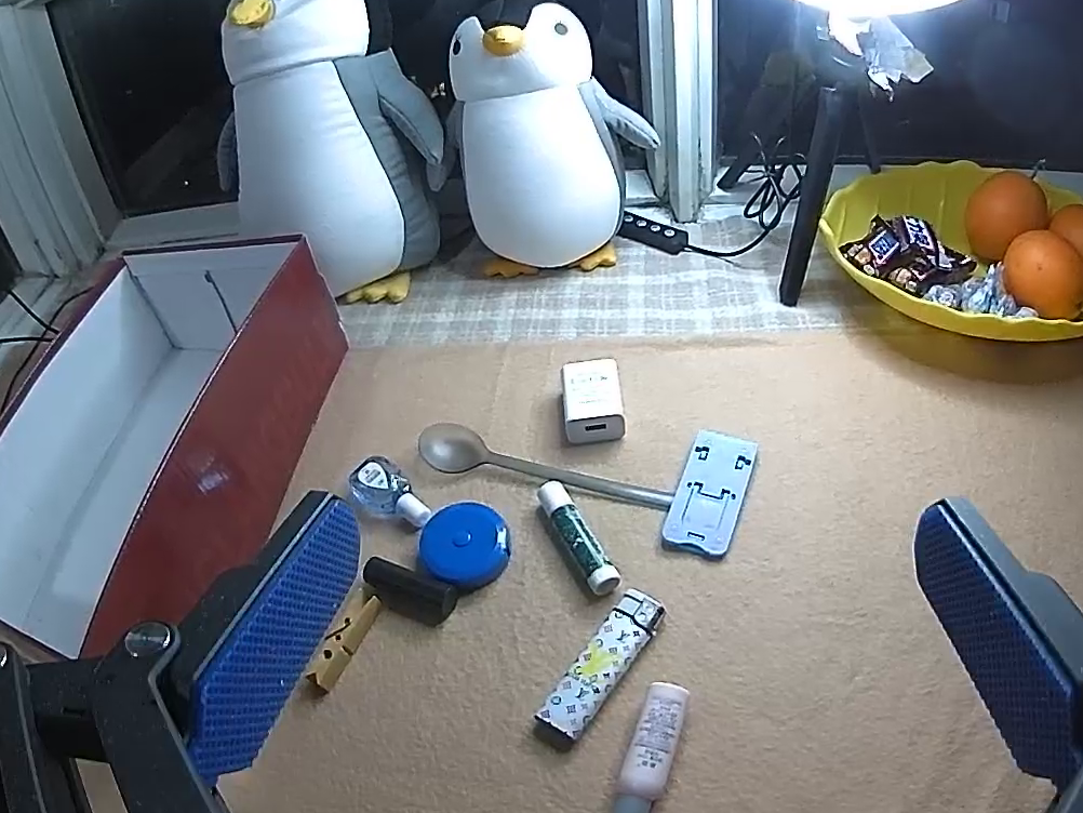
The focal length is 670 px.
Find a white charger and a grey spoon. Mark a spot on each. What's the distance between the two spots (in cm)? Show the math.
White charger: pixel (591, 407), depth: about 39.3 cm
Grey spoon: pixel (448, 445), depth: about 39.0 cm
Gap in the image plane: about 9.2 cm
Depth gap = 39.3 - 39.0 = 0.3 cm
Total distance = sqrt(gap in the image plane^2 + depth gap^2) = sqrt(9.2^2 + 0.3^2) = 9.2 cm
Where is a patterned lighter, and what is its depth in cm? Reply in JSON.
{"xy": [633, 622], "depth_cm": 30.0}
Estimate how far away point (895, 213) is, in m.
0.535
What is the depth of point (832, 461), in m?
0.378
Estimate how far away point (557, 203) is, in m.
0.487
